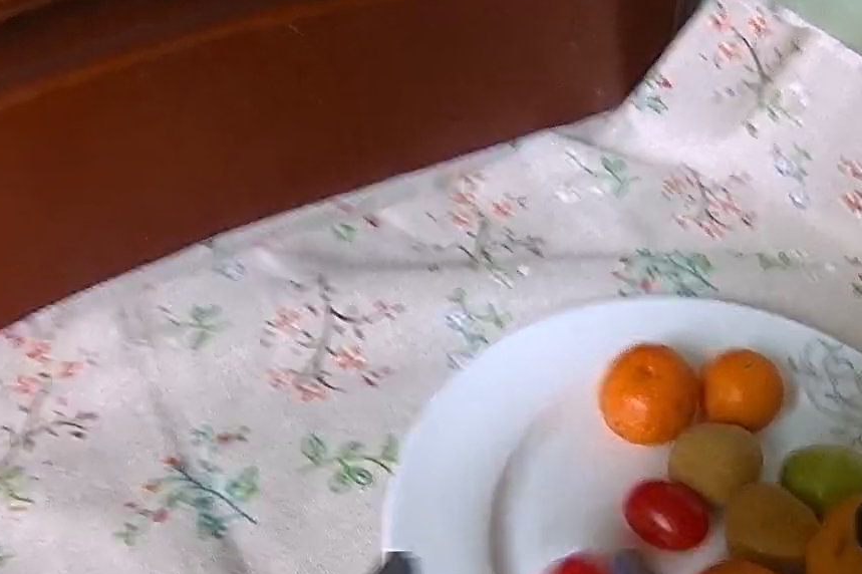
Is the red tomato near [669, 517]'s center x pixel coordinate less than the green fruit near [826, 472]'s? Yes
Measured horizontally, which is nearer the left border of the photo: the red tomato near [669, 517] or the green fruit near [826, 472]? The red tomato
